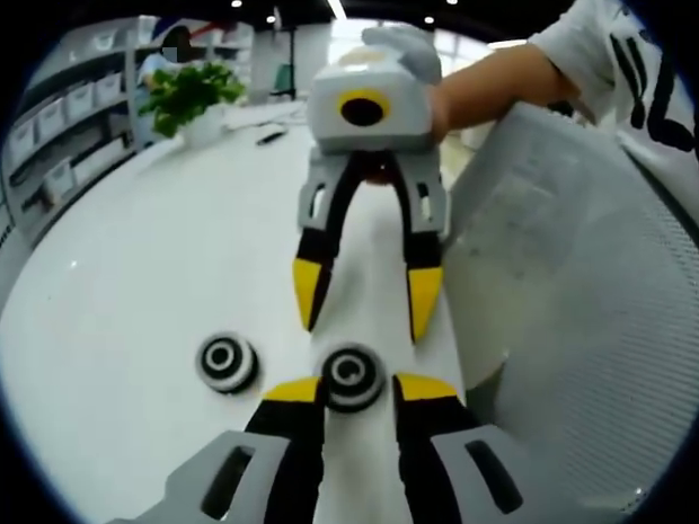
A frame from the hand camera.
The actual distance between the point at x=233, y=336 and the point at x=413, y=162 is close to 16.6 cm.
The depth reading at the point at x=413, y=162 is 14.5 cm.
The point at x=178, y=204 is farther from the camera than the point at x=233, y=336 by 16.9 cm.
